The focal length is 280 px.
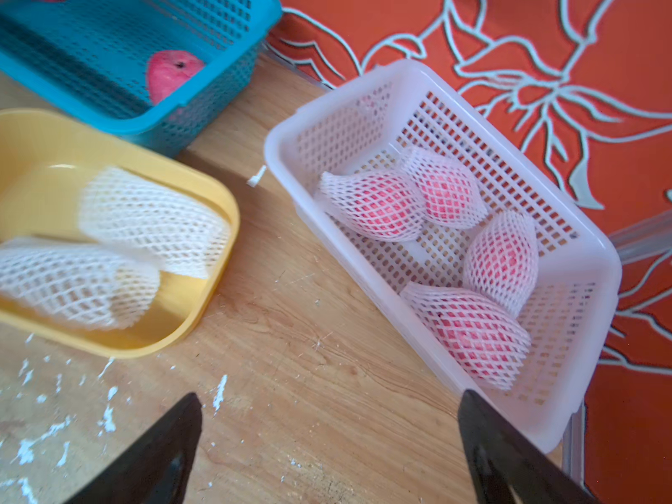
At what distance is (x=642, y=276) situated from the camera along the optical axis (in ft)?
1.412

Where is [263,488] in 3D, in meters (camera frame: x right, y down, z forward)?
(-0.065, 0.196, 0.254)

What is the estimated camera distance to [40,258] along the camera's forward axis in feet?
0.736

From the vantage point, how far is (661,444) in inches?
13.05

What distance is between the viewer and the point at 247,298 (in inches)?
12.15

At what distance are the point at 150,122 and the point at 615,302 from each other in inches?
18.72

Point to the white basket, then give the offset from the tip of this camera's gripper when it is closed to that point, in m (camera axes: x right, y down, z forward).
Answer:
(599, 284), offset (0.289, -0.016, 0.217)

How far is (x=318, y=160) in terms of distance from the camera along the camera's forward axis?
13.26 inches

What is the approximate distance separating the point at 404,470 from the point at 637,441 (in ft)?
0.983

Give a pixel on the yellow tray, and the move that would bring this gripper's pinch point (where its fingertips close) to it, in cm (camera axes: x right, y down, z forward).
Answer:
[2,148], offset (-31.7, -14.1, 16.5)

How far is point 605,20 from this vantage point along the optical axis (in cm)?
29.6

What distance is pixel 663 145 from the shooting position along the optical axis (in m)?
0.356

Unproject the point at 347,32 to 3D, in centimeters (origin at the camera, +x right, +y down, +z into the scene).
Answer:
(1.6, -30.4, 41.3)

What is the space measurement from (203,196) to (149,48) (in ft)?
0.911

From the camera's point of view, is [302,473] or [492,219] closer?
[302,473]

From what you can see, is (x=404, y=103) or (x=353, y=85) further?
(x=404, y=103)

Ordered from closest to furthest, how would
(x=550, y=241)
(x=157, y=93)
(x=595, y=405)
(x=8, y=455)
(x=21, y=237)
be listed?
(x=8, y=455) → (x=21, y=237) → (x=157, y=93) → (x=550, y=241) → (x=595, y=405)

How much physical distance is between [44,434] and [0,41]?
43.8 centimetres

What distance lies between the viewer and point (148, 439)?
74mm
